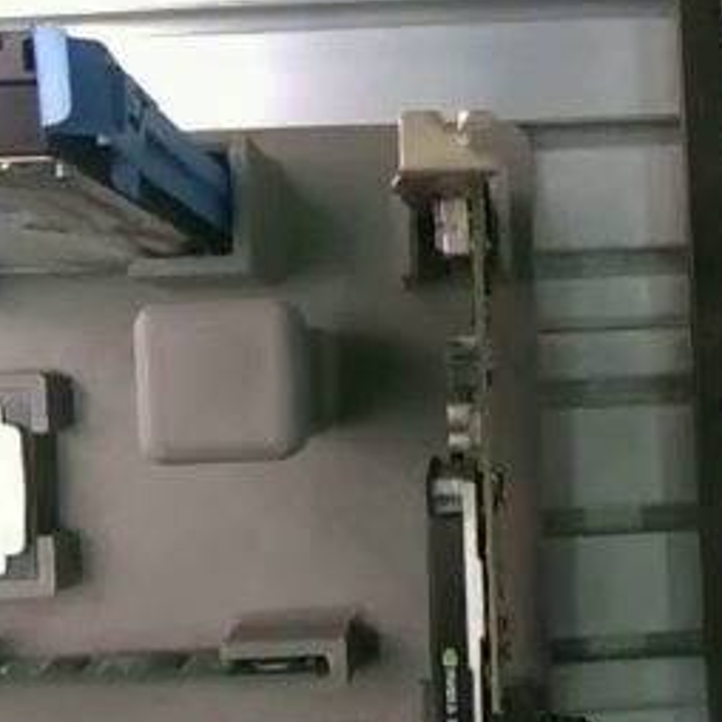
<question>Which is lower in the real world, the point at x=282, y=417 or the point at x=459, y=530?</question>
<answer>The point at x=459, y=530</answer>
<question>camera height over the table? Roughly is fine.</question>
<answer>~35cm</answer>
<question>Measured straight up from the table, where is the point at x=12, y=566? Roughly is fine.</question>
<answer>~2cm</answer>
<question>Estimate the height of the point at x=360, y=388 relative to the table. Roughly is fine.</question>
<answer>~0cm</answer>
